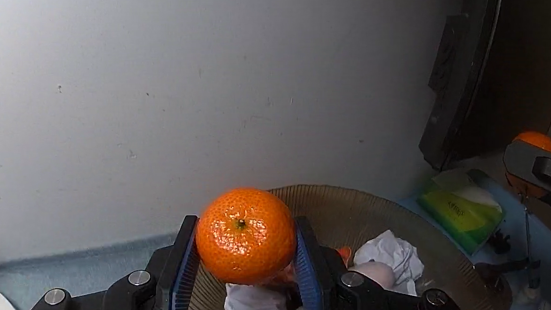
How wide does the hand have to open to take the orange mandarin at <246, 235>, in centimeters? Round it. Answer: 4
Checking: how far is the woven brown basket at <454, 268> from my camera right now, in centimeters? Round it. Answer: 20
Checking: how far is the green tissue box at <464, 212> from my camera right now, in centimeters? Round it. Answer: 34
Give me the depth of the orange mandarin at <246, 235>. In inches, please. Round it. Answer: 4
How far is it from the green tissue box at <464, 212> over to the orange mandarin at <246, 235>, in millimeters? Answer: 418
